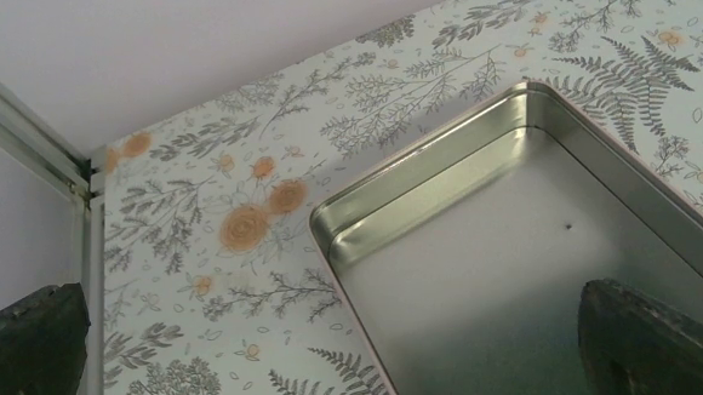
Query: teleop check: sideways distance from claw to the silver metal tin at (531, 257)?
1) 0.129 m right 2) 0.129 m left
Result: 1
Query: Going 0.14 m along the direction the fingers point: short of the silver metal tin at (531, 257) still?
1) No 2) Yes
Result: 2
